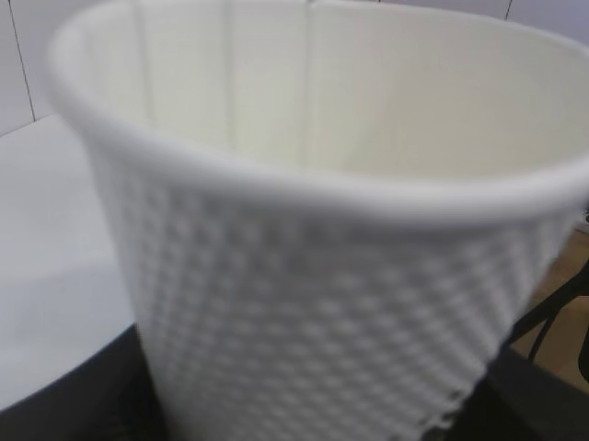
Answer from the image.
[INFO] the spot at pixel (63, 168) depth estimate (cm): 50.9
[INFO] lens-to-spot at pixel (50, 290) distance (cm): 34.4
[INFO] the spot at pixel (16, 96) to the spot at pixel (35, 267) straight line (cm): 25.5
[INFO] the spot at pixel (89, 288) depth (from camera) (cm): 35.0
